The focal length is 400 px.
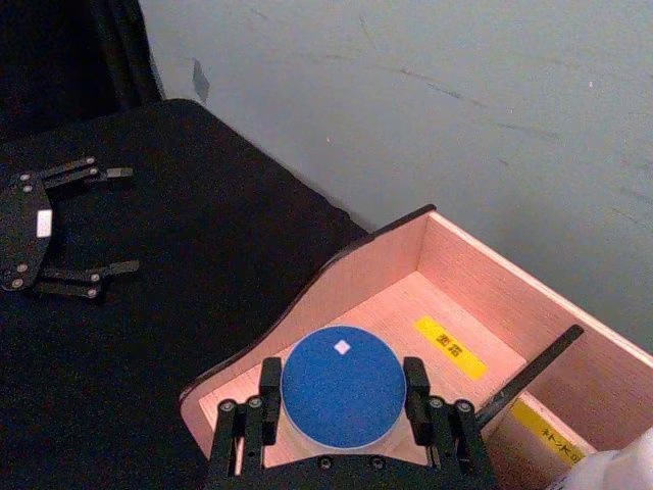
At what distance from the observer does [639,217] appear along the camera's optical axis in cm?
23.6

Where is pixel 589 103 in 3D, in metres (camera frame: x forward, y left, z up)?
(0.230, -0.153, 0.082)

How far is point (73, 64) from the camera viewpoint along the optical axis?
714mm

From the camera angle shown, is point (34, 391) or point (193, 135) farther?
point (193, 135)

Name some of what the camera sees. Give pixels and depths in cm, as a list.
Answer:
- watermelon frost (341, 386): 15.1 cm

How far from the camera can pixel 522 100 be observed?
260 millimetres

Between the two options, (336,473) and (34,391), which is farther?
(34,391)

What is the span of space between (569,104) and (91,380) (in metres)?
0.40

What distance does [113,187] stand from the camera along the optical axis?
0.968ft

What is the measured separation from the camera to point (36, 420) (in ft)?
0.98

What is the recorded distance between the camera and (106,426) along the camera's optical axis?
0.29 meters

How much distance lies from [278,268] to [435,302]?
0.613 feet

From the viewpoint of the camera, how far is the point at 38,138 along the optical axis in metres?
0.62

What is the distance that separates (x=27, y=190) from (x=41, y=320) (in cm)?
15.8

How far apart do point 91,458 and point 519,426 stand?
27.9cm

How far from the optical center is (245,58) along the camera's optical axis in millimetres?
518

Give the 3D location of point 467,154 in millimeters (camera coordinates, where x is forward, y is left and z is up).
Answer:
(314, -113, 71)

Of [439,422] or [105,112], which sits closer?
[439,422]
